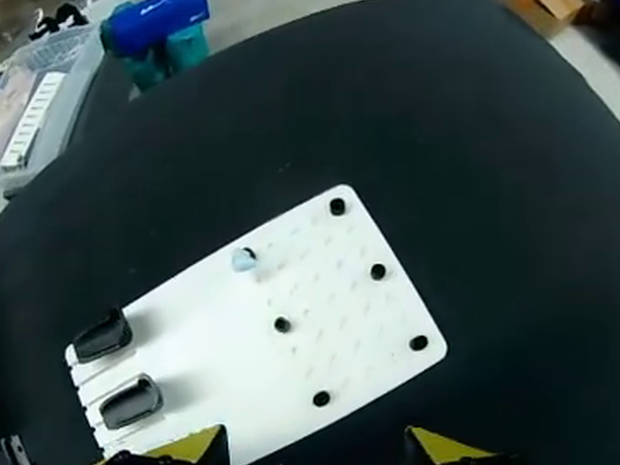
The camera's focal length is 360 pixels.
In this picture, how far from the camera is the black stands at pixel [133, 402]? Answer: 8.7 inches
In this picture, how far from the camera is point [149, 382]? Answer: 8.7 inches
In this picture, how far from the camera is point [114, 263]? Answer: 11.9 inches
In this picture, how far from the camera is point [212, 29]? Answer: 62.2 inches
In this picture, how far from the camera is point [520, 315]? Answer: 9.9 inches
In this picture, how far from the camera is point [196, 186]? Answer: 12.6 inches
